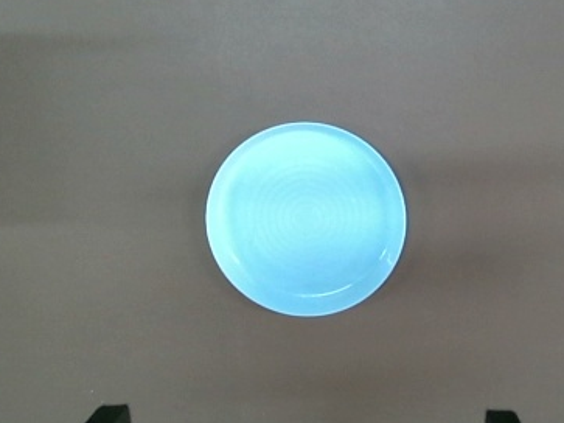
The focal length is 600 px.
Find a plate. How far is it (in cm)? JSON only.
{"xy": [306, 223], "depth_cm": 56.9}
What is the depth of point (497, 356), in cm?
60.0
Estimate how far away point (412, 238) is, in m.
0.574
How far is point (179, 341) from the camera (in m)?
0.599
